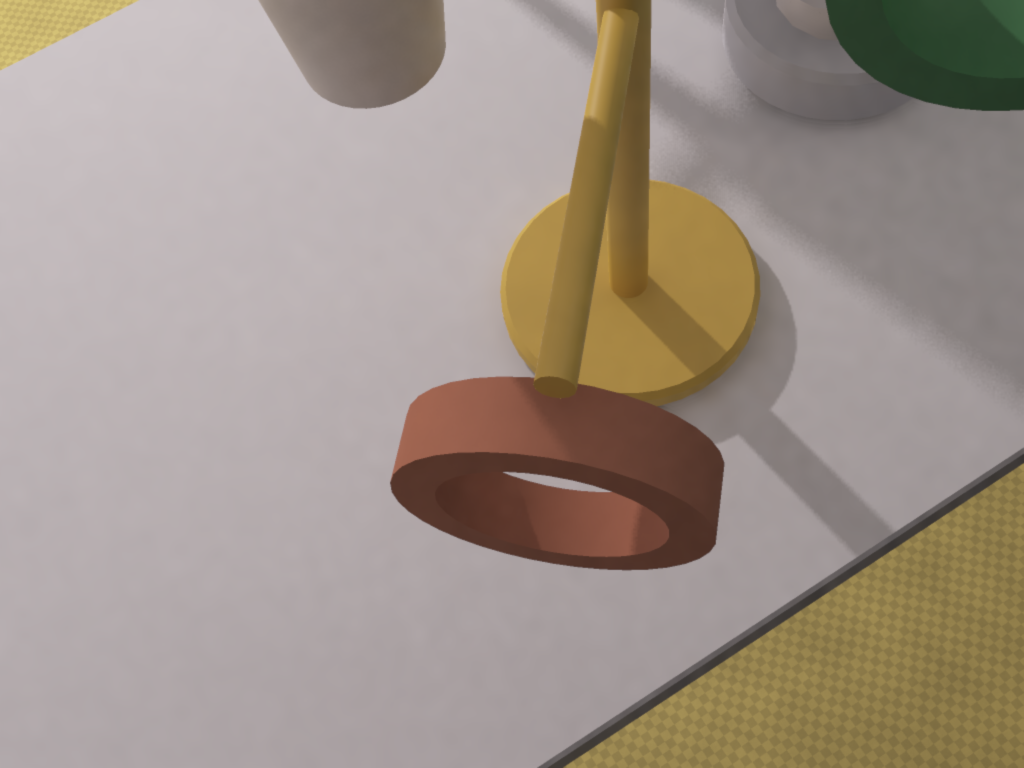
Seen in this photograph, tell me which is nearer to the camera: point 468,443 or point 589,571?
point 468,443

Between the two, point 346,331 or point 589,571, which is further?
point 346,331

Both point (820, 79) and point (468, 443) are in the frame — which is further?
point (820, 79)

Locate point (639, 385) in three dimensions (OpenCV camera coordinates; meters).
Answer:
(0.059, 0.001, 0.516)

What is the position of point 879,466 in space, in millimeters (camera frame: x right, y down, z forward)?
(165, 37, 501)

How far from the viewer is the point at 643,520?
0.38 meters

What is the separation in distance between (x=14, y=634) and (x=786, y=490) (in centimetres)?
35.7

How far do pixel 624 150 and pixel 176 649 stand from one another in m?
0.29

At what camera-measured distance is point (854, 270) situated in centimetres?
54.6

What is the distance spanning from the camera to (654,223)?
553 millimetres

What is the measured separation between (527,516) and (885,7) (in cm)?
20.1

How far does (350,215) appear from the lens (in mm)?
592

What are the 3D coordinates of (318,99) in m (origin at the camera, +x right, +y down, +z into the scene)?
(-0.109, -0.161, 0.629)

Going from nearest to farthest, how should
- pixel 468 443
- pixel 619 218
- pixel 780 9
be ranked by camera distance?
1. pixel 468 443
2. pixel 619 218
3. pixel 780 9

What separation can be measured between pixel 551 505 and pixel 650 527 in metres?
0.04

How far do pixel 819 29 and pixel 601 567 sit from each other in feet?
1.04

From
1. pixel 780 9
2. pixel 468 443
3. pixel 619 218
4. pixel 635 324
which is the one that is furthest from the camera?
pixel 780 9

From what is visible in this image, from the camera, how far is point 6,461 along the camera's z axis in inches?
21.60

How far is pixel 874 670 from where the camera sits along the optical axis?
112.5 centimetres

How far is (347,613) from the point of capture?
19.57 inches

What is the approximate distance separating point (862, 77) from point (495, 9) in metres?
0.21

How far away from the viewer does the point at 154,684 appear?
0.49m

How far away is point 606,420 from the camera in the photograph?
316 mm
